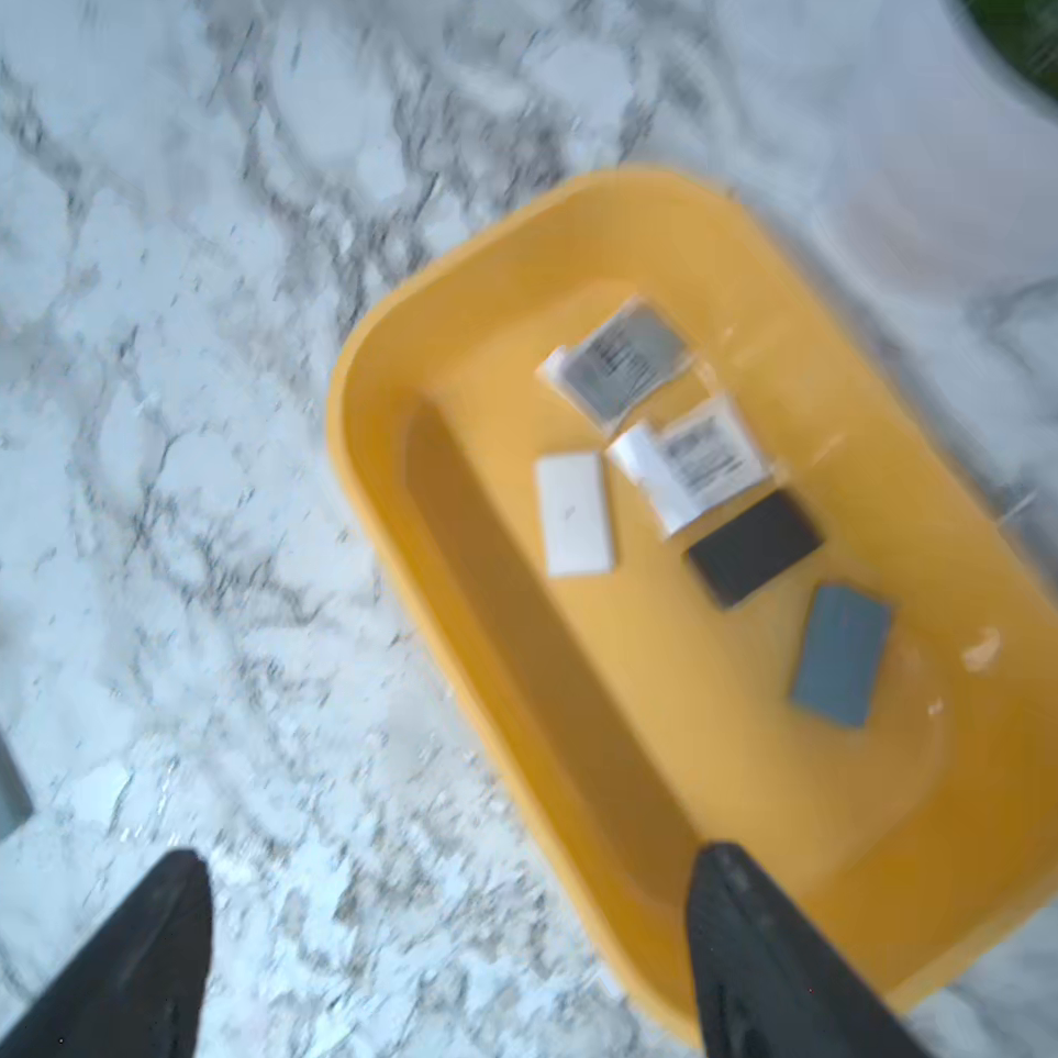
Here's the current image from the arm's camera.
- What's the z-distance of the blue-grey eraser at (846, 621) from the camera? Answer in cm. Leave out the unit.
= 27.0
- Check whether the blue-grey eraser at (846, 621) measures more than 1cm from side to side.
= yes
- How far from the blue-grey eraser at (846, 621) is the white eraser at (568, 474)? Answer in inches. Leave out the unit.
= 4.4
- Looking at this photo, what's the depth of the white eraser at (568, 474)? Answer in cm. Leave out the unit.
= 29.3
